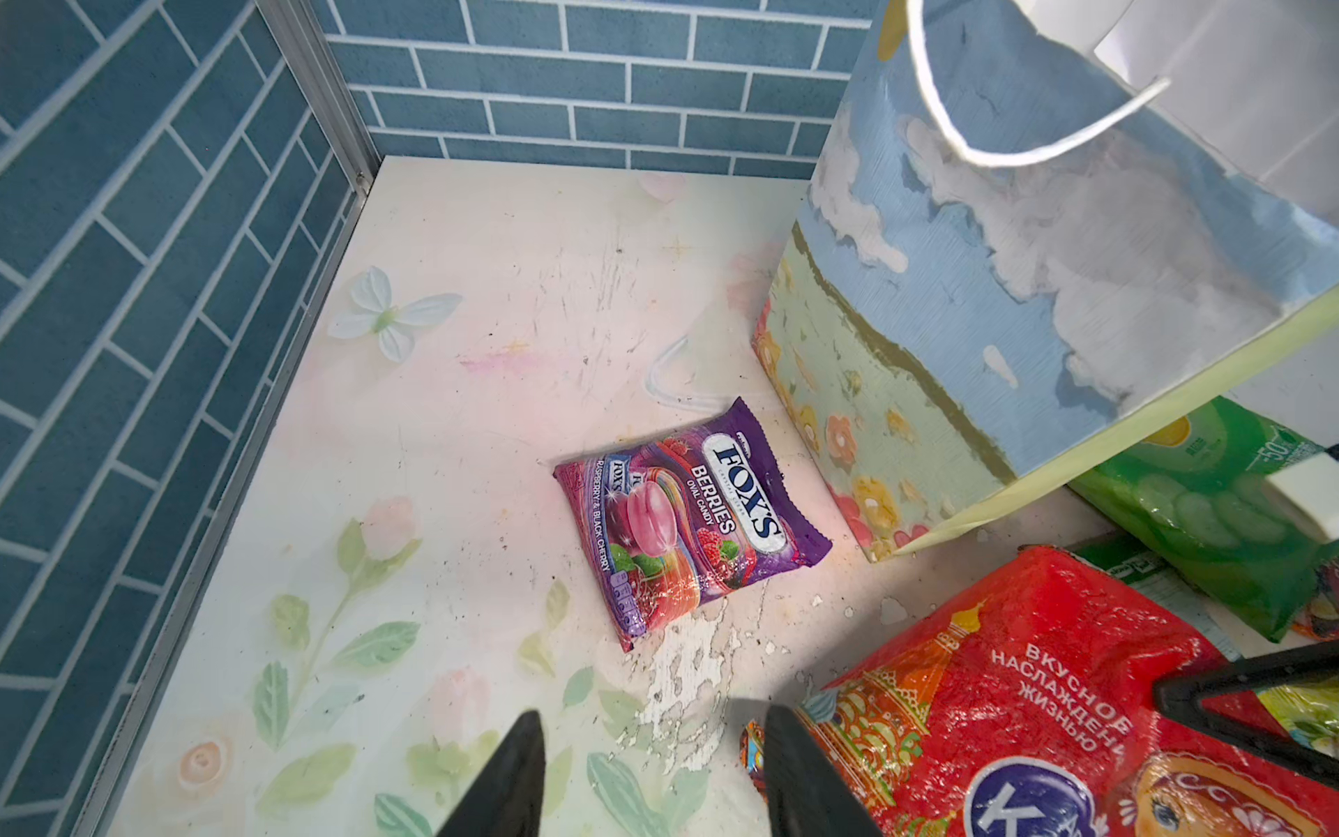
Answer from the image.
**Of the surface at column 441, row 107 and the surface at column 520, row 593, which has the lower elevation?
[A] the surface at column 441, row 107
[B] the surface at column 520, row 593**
B

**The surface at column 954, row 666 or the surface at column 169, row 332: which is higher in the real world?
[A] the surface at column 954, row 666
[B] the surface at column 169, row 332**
A

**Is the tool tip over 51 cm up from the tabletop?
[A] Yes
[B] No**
B

